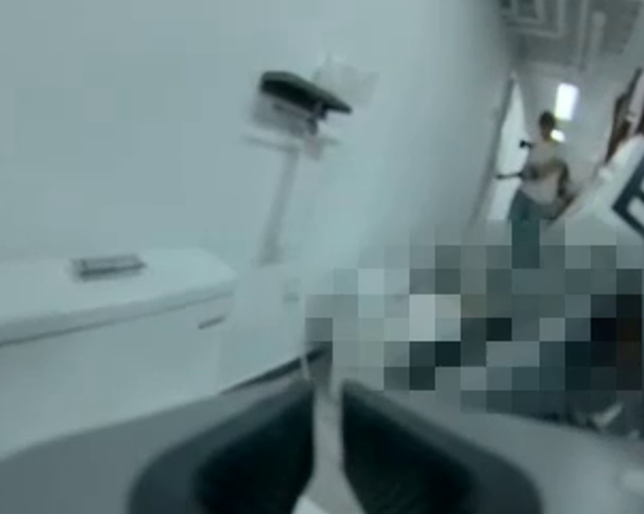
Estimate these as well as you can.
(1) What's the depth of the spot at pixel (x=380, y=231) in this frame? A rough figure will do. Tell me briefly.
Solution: The camera is 155 cm from the spot at pixel (x=380, y=231).
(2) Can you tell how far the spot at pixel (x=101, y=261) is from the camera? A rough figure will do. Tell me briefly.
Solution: That's 35 cm.
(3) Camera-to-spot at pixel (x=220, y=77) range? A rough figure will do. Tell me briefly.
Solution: Looks like 64 cm.
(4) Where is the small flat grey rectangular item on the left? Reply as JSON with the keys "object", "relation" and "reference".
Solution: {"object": "small flat grey rectangular item", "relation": "on", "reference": "top of the white box-like unit"}
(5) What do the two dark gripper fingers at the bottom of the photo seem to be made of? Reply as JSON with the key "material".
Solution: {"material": "rubber or plastic"}
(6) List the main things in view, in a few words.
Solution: gripper fingers, white cabinet-like unit, small flat item, dark wall fixture, person, doorway
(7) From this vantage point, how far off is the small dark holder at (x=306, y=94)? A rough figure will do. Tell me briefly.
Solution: Depth: 78 cm.
